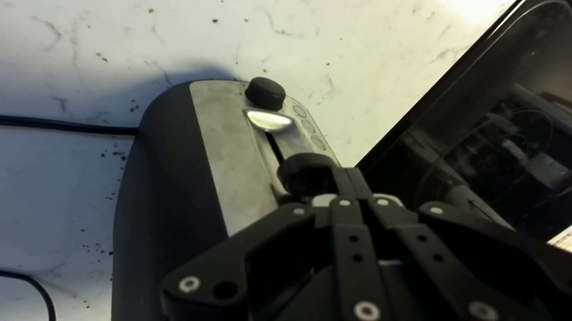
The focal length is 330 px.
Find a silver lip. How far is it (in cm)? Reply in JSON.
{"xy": [269, 121], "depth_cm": 22.2}
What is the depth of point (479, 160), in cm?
46.9
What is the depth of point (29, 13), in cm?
19.6
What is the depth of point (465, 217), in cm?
11.5
